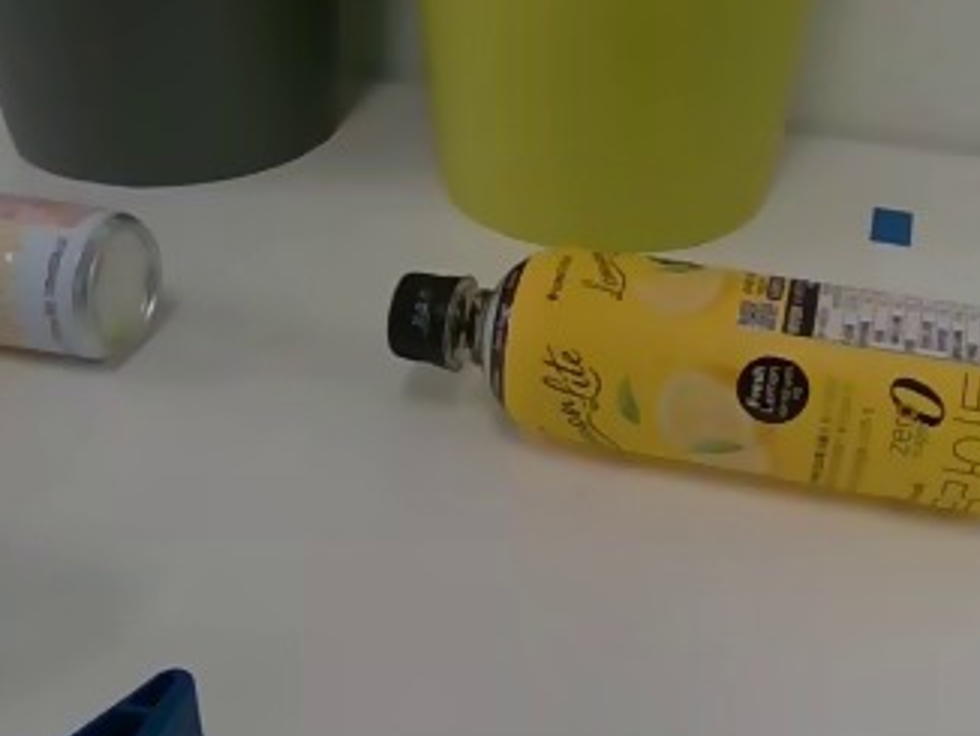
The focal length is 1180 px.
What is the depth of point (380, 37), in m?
0.656
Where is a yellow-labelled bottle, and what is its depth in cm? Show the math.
Pixel: (783, 380)
Edge pixels: (699, 463), (729, 270)
Size in the image = √((729 - 699)² + (463 - 270)²) = 195 px
Actual size ≈ 6.1 cm
Depth = focal length · actual size / size in the image = 1180 · 6.1 / 195 = 36.9 cm
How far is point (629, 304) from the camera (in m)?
0.360
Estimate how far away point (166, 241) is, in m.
0.500
